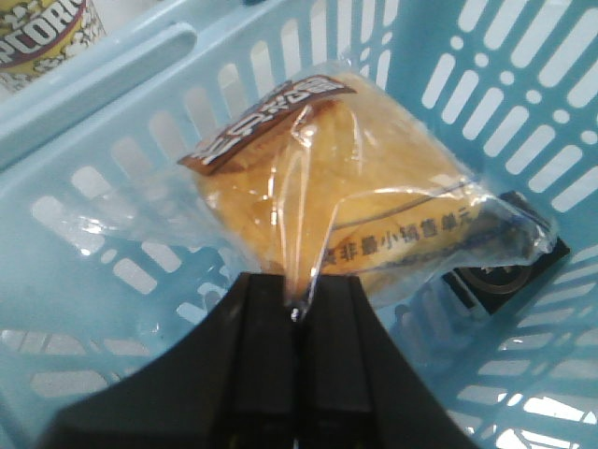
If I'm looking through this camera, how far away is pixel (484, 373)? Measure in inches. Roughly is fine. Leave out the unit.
10
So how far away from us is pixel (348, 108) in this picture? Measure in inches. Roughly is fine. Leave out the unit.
6
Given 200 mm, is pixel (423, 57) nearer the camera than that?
nope
